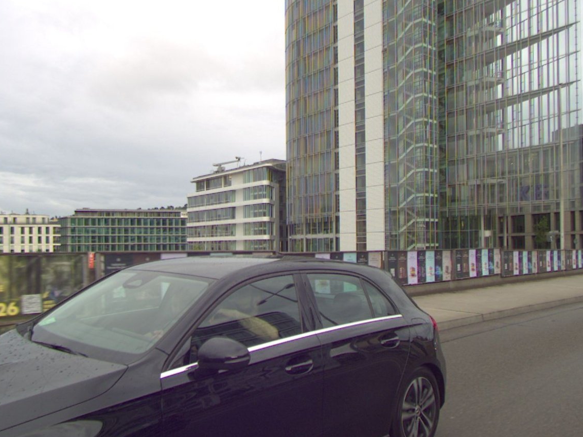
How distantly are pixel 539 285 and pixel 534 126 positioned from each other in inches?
2533

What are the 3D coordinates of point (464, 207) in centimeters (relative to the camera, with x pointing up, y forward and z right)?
(141, 8289, 2583)

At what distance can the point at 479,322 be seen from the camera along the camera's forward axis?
1040 cm

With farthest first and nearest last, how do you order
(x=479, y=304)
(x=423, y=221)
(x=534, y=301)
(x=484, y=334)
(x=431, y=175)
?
(x=431, y=175) > (x=423, y=221) > (x=534, y=301) > (x=479, y=304) > (x=484, y=334)

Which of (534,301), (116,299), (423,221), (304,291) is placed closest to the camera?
(116,299)

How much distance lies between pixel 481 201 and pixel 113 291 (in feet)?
269

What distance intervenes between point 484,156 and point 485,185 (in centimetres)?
412

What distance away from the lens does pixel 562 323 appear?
34.3ft

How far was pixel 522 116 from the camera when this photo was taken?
252 feet

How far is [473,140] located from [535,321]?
248 ft

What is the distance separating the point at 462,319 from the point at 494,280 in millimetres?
8799

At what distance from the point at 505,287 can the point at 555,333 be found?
26.8ft

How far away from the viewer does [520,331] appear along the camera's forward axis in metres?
9.34

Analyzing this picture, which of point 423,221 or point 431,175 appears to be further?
point 431,175

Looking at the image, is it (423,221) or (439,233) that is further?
(439,233)

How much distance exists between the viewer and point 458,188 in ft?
277

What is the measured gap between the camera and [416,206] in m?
80.5

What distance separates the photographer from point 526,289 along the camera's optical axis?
646 inches

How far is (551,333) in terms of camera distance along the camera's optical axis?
9.36 metres

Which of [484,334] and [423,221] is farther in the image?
[423,221]

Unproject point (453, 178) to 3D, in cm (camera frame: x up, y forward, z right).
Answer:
(586, 8407, 2455)

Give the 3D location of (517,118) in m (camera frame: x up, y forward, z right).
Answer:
(13.29, 77.36, 30.99)

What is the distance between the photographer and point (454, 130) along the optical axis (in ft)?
276
